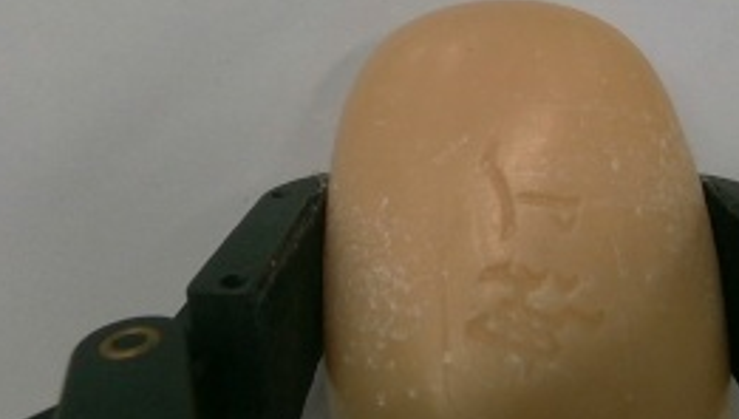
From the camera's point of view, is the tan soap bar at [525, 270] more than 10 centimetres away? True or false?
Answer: false
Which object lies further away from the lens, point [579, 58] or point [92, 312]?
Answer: point [92, 312]
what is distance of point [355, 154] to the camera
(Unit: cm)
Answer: 8.7 centimetres
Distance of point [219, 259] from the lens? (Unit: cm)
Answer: 7.6 centimetres
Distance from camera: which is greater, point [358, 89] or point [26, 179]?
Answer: point [26, 179]
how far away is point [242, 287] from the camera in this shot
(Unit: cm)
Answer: 7.0 centimetres
